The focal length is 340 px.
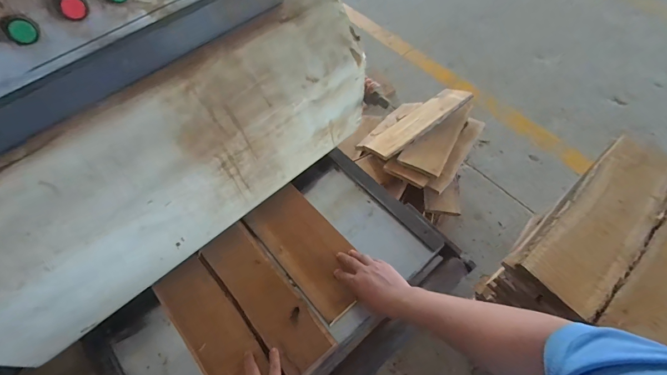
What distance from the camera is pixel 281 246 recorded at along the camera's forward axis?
72.8 centimetres

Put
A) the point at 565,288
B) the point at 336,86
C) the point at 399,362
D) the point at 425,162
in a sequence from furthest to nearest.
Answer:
1. the point at 425,162
2. the point at 399,362
3. the point at 565,288
4. the point at 336,86

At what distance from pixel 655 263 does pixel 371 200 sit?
0.639 metres

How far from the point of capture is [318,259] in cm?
70.4

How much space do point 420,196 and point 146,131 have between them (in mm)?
1191

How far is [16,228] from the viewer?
412mm

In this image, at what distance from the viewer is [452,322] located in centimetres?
49.8

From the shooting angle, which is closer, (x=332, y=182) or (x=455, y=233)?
(x=332, y=182)

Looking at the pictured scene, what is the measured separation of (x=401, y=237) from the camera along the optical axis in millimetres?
764

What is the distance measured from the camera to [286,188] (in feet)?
2.603

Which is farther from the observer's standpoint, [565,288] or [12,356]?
[565,288]

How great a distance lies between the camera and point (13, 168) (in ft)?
1.345

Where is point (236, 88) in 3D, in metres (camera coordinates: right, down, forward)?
(-0.147, -0.150, 0.521)

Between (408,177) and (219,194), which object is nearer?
(219,194)

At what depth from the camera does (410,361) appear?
1314 mm

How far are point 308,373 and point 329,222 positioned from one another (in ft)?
0.994

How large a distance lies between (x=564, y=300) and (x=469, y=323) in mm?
369

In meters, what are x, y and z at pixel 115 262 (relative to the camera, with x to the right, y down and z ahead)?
(-0.329, 0.114, 0.512)

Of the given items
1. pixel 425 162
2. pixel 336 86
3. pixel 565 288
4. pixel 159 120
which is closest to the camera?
pixel 159 120

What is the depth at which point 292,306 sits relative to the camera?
2.193 feet

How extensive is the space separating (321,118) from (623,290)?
2.399 ft

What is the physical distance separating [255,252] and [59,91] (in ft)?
1.411

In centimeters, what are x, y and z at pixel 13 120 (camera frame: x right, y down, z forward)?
(-39.4, -8.3, 42.0)
